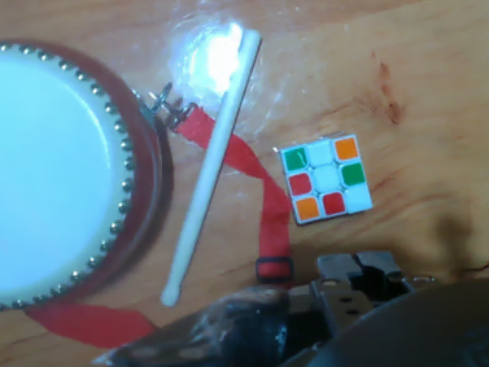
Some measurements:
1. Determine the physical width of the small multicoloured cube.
approximately 2 inches
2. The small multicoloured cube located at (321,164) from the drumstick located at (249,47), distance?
approximately 5 inches
